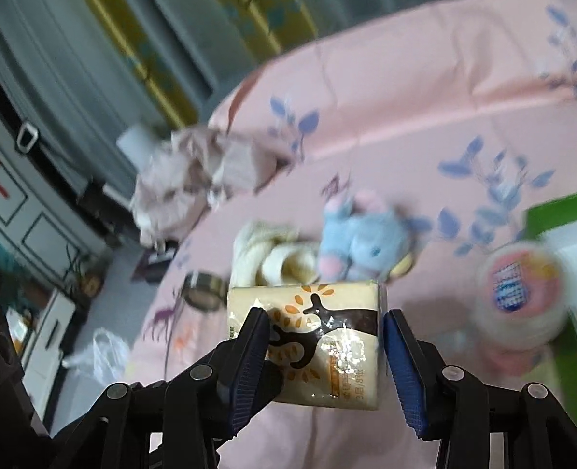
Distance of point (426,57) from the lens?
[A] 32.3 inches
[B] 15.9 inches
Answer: [B]
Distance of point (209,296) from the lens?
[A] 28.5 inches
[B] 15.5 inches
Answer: [B]
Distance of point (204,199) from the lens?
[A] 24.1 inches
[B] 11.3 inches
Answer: [A]
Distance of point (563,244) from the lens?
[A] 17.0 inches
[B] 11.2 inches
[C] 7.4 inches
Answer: [C]
